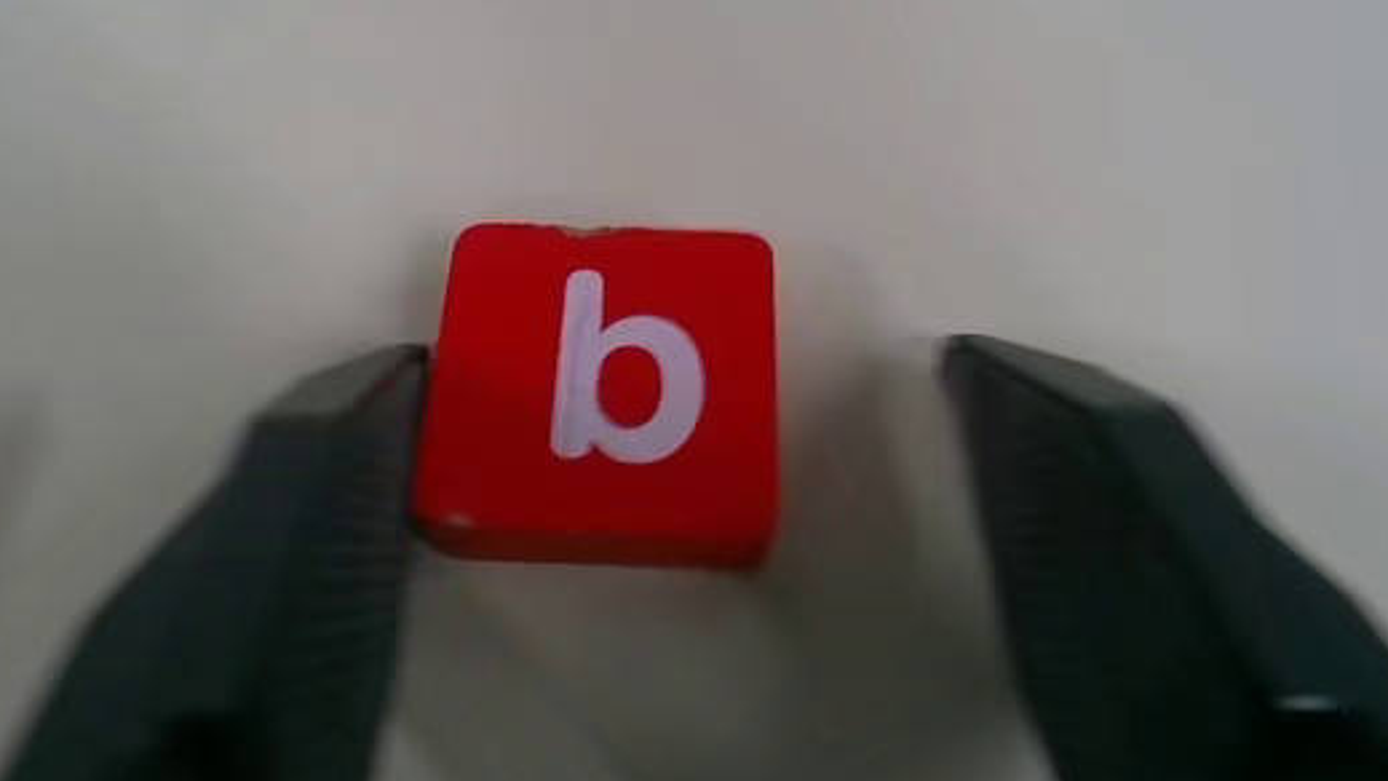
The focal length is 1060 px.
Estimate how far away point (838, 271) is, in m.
0.118
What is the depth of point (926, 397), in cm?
11.1
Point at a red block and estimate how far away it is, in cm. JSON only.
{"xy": [603, 399], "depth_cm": 9.8}
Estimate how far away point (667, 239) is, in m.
0.106
